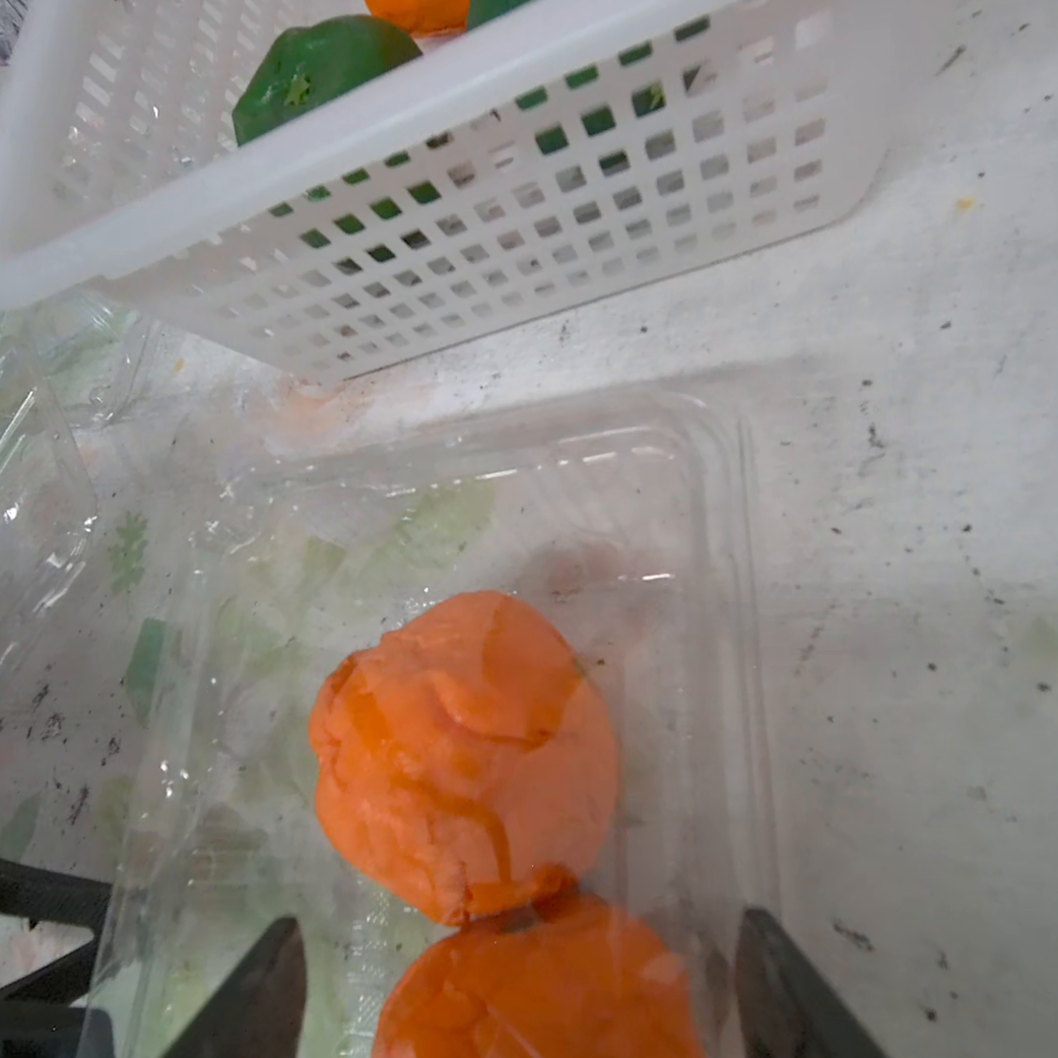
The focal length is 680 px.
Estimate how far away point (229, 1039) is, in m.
0.072
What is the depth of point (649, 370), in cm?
20.5
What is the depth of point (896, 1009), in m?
0.136
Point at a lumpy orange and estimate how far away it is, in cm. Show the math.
Pixel: (535, 1033)
Edges: (382, 1014), (690, 1014)
Size in the image = 690 - 382 = 308 px
Physical size ~ 5.4 cm
Distance from the camera = focal length * physical size / size in the image = 680 * 5.4 / 308 = 11.9 cm
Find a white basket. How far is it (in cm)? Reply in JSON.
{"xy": [657, 124], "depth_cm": 14.5}
